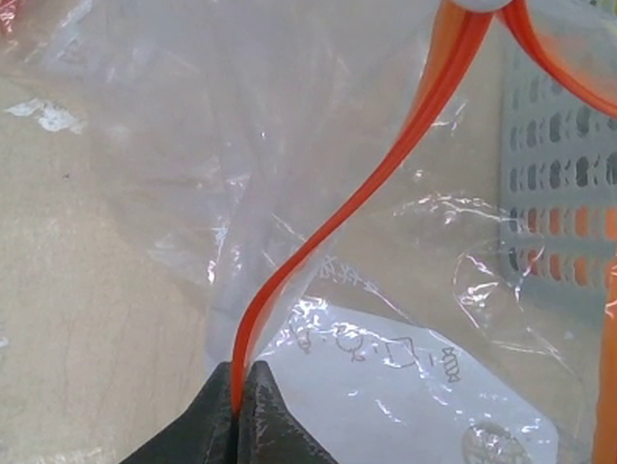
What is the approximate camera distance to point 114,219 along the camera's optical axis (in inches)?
13.02

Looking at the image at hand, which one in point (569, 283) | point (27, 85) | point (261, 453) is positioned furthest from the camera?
point (27, 85)

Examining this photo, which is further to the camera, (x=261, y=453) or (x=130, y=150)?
(x=130, y=150)

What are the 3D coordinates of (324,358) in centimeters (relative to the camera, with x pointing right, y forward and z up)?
(0.9, 34.3, -7.2)

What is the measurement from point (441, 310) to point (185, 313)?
5.86 inches

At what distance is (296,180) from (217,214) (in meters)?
0.048

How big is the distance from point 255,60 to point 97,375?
197 mm

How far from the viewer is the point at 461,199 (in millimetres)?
360

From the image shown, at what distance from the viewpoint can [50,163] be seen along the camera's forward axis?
324 millimetres

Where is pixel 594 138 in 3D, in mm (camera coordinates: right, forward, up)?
(118, 261, 39)

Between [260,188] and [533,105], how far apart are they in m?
0.151

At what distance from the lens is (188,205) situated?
1.109ft

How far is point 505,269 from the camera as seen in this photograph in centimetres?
35.6

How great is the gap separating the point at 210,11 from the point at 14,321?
20.1 cm

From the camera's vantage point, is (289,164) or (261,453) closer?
(261,453)

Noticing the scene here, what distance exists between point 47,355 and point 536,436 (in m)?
0.291

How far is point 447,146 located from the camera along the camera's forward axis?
36.0 cm

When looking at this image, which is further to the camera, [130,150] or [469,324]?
[469,324]

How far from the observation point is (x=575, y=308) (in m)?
0.280

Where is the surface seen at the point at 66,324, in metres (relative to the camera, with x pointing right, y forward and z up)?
(-0.134, 0.327, -0.051)

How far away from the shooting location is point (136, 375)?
335mm

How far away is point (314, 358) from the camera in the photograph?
0.342 m

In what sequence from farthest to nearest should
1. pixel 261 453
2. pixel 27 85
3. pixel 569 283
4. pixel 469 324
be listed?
pixel 469 324 → pixel 27 85 → pixel 569 283 → pixel 261 453
